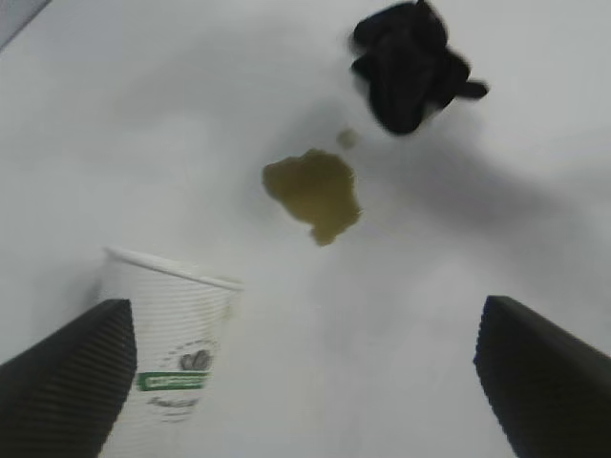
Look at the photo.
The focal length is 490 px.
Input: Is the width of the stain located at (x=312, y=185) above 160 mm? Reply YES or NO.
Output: NO.
